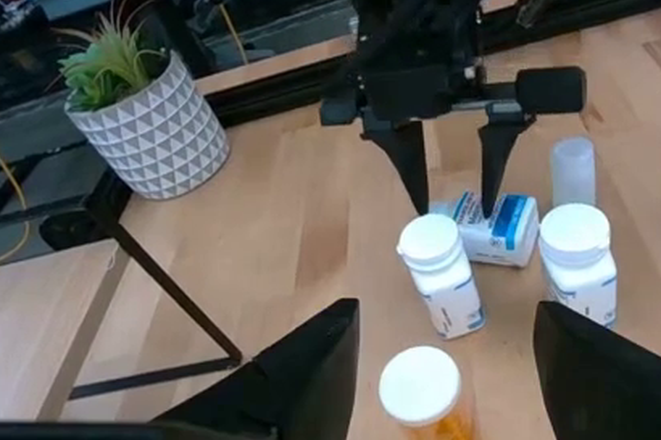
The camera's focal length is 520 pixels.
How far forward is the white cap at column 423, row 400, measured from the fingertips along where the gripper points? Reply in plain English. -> The forward offset of the white cap at column 423, row 400 from the gripper's fingertips along the approach axis is 137 millimeters.
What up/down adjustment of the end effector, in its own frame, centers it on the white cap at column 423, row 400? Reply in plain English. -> The up/down move of the end effector in its own frame that lines it up with the white cap at column 423, row 400 is 123 millimeters down.
